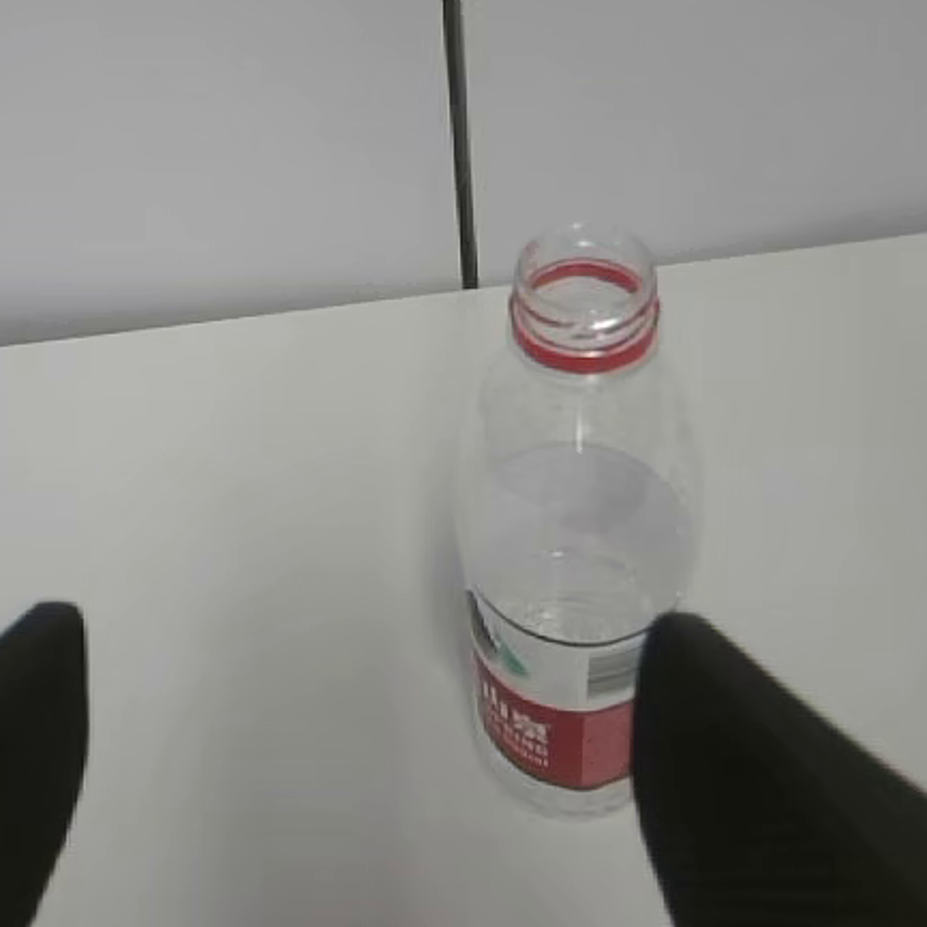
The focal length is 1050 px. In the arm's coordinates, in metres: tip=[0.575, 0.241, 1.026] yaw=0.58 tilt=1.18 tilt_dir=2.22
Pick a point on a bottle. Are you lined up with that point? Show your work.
Bottle: at (579, 542)
Where the gripper would land, going straight down: below the picture
Offset right in the picture ≈ 0.035 m
Offset up in the picture ≈ 0.090 m
Picture right, in the arm's axes = (cos(yaw), sin(yaw)) = (cos(0.58), sin(0.58)) = (0.836, 0.548)
Picture up, in the arm's axes = (-sin(yaw), cos(yaw)) = (-0.548, 0.836)
Move = offset right × picture right + offset up × picture up = 0.035 × (0.836, 0.548) + 0.090 × (-0.548, 0.836) = (-0.020, 0.094) m
Goal = tip + move = (0.575, 0.241) + (-0.020, 0.094) = (0.555, 0.335) m
Distance to move = √((-0.020)² + 0.094²) = 0.096 m
Lined up (within 0.02 m)? 0.096 ≥ 0.02, so no
